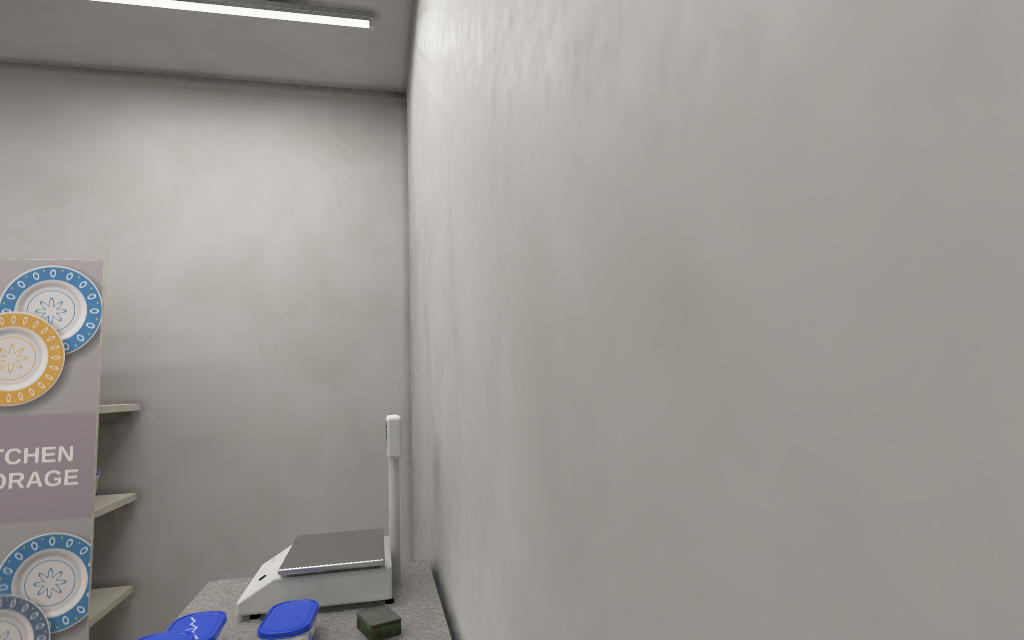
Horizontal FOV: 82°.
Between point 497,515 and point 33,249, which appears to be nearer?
point 497,515

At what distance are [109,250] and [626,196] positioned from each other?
2783 millimetres

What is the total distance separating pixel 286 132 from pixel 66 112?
2.923 feet

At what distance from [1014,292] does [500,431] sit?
62.5 cm

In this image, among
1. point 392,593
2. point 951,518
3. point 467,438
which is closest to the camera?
point 951,518

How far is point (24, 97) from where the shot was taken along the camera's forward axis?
2483 millimetres

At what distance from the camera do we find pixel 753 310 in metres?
0.238

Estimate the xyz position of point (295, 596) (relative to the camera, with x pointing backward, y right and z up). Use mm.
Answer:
(-1292, -478, -611)

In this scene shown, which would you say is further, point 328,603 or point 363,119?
point 363,119

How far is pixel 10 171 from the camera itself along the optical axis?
243.8 centimetres

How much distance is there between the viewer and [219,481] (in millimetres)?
2474

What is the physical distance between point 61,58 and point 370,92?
127.1 centimetres

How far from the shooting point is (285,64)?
101.47 inches

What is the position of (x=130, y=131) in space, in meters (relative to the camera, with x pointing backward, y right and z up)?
(-2.559, -1.669, 0.825)

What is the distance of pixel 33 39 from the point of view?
2338 millimetres

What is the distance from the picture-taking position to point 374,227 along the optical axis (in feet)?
9.008

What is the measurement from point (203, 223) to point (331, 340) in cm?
75.5

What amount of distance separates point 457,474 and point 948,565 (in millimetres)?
1031

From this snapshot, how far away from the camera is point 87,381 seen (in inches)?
79.17

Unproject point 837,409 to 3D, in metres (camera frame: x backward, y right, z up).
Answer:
(-0.195, 0.108, -0.030)

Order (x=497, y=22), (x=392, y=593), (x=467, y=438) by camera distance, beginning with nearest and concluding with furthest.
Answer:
(x=497, y=22)
(x=467, y=438)
(x=392, y=593)

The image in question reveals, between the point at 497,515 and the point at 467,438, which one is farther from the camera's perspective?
the point at 467,438

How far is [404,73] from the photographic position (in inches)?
105.69
